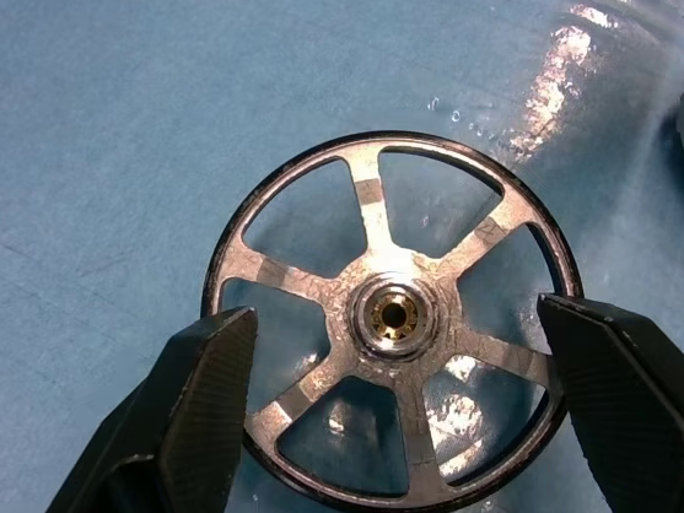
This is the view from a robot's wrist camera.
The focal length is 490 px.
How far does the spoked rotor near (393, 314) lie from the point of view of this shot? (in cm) 9.9 cm
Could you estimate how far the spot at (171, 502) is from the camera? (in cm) 6.2 cm
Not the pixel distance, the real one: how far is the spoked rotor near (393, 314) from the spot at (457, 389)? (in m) 0.039 m
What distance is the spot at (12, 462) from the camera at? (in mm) 125 mm
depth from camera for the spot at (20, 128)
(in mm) 164 mm
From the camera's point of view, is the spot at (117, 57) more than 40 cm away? nope
